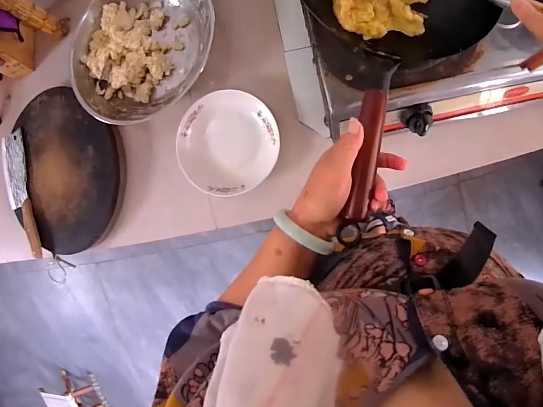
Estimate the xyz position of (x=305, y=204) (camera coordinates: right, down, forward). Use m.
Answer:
(0.035, 0.001, 0.369)

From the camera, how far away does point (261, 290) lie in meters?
0.245

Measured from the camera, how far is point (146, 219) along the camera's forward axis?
0.684m

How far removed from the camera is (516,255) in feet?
3.915

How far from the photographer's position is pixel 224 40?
2.277 ft

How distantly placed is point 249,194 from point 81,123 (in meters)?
0.358

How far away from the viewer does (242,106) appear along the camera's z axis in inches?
24.06

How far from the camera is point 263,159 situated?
2.009 feet

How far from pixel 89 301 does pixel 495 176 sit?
1725 millimetres

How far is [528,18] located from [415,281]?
258 millimetres

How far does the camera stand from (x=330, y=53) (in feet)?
1.657

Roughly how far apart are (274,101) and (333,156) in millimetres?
299

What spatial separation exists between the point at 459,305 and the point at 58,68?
0.831 m

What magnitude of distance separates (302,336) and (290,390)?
3.7 centimetres

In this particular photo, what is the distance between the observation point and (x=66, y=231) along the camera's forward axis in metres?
0.640

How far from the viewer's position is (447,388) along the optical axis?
18.3 cm

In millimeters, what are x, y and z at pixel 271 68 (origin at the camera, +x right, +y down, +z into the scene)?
(-4, -248, 631)

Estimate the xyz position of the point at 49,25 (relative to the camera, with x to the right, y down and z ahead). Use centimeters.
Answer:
(-50.1, -34.7, 59.5)
